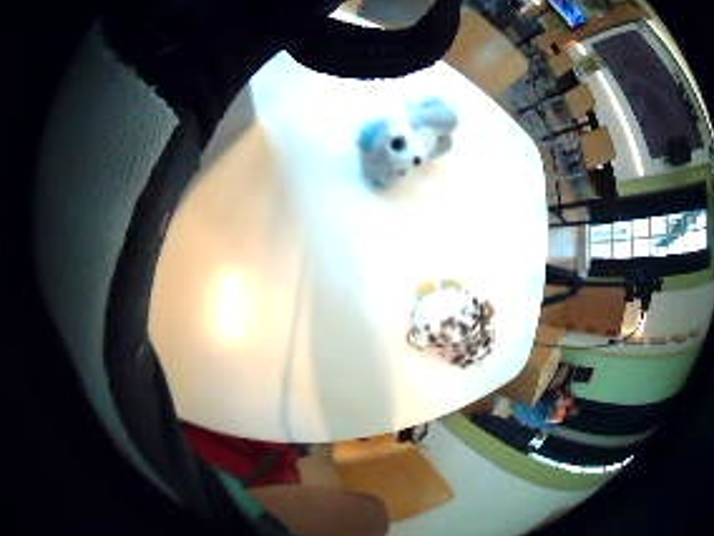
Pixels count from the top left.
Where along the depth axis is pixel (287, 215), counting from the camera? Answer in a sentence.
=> In this image, the depth of pixel (287, 215) is roughly 202 mm.
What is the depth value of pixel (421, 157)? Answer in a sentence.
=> In this image, the depth of pixel (421, 157) is roughly 176 mm.
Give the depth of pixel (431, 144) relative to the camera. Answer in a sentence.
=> Pixel (431, 144) lies at roughly 184 mm from the camera.
